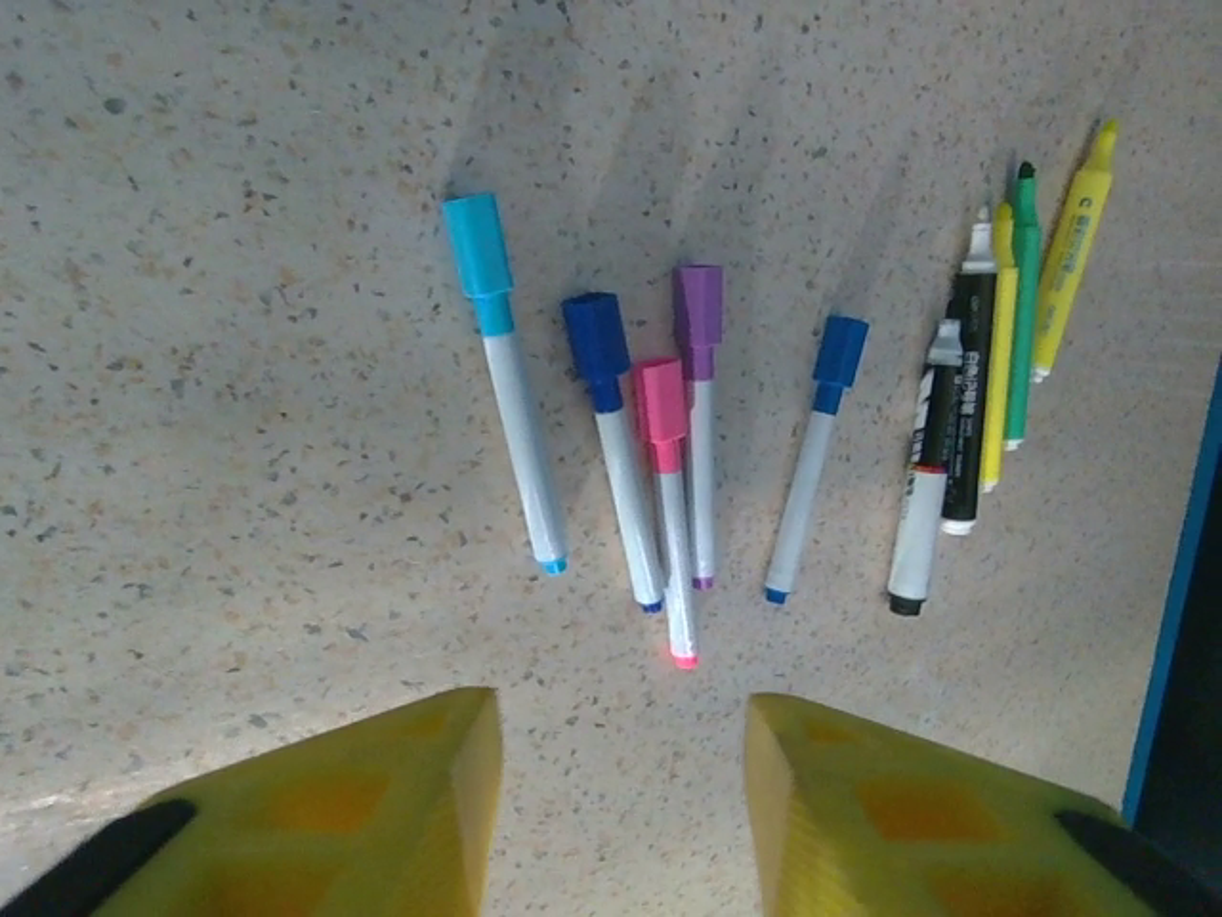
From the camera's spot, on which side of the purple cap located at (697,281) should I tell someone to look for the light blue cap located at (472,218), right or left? left
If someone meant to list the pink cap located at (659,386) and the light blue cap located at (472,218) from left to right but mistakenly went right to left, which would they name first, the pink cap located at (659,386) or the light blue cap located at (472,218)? the pink cap
